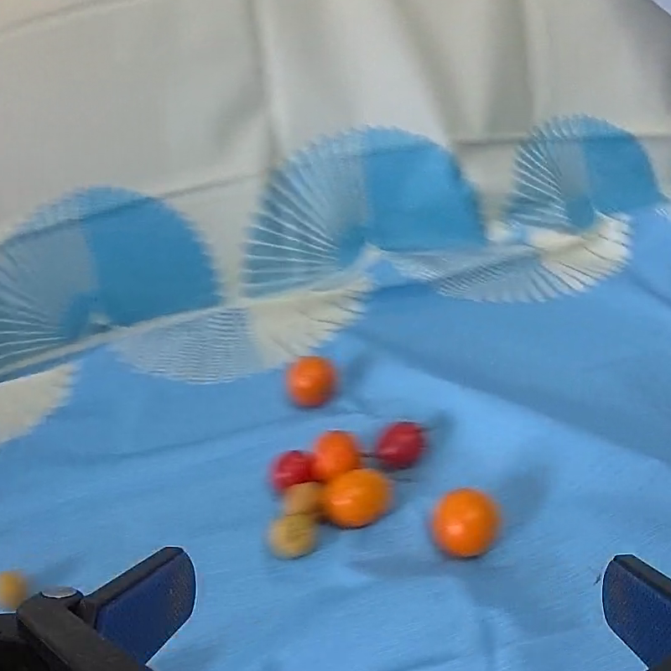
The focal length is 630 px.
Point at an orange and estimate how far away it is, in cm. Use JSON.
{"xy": [463, 522], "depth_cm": 33.5}
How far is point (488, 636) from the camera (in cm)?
29.3
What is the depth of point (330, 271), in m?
0.64
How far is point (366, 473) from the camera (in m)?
0.38
